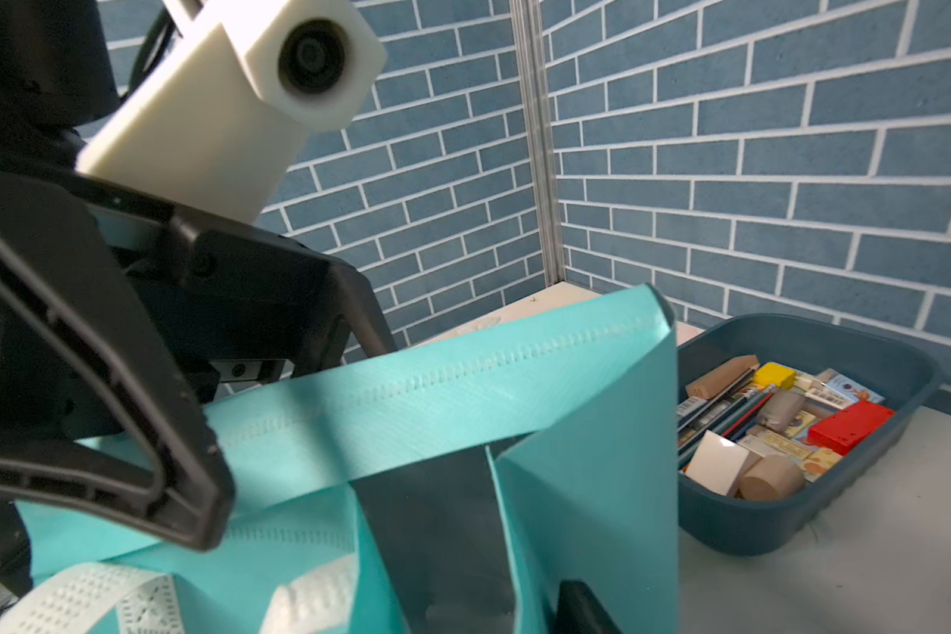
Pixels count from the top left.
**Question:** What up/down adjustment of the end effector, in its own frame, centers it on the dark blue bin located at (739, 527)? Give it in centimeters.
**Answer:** down by 11.9 cm

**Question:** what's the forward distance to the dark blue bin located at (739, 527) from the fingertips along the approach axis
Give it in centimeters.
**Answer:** 13.6 cm

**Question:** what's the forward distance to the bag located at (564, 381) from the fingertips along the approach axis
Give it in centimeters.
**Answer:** 1.8 cm

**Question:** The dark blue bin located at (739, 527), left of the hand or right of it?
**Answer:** right

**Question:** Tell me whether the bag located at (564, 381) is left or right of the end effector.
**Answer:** right

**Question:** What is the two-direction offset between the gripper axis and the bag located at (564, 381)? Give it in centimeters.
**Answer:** right by 2.1 cm and up by 4.5 cm

